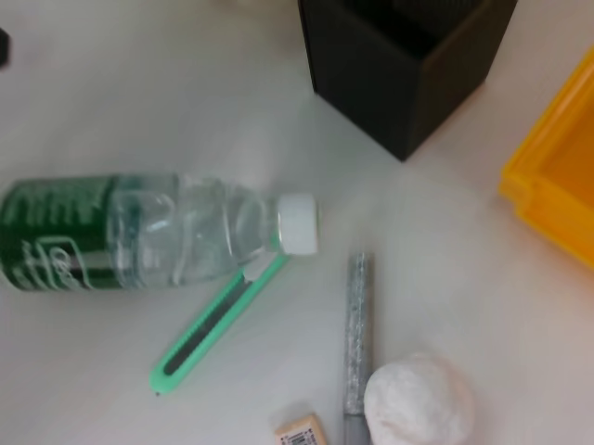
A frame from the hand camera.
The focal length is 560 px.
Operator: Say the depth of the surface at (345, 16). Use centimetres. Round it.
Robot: 23 centimetres
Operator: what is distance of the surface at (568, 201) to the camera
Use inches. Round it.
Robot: 9 inches
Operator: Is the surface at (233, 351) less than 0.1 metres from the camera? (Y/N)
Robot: N
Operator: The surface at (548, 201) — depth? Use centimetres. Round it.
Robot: 24 centimetres
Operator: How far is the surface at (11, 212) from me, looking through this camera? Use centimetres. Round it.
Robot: 26 centimetres
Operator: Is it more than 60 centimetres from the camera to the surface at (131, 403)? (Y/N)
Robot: N
